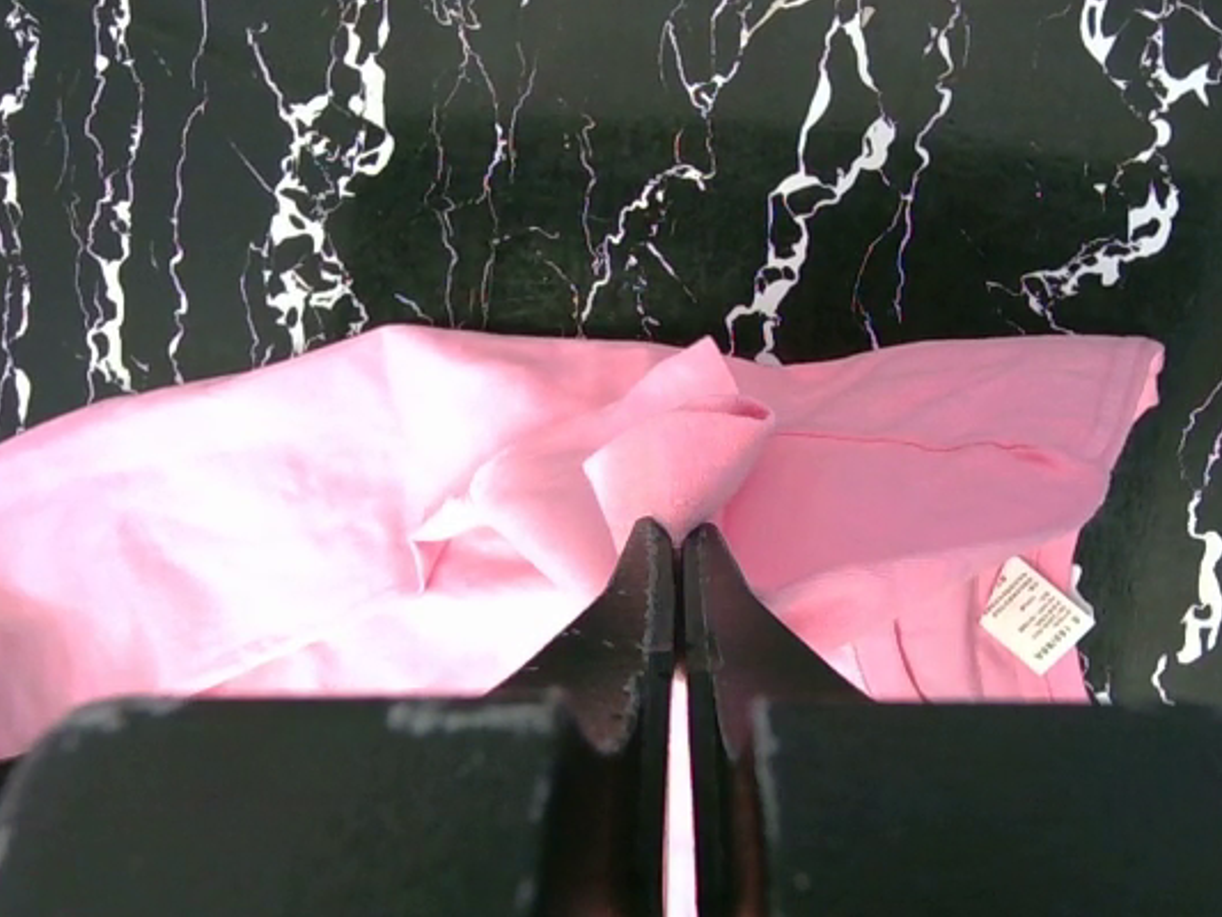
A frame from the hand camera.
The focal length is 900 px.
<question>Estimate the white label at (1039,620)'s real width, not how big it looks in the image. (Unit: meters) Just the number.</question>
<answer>0.040</answer>
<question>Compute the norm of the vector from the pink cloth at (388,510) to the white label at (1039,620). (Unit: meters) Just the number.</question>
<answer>0.279</answer>
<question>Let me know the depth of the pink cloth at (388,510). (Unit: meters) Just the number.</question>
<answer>0.401</answer>
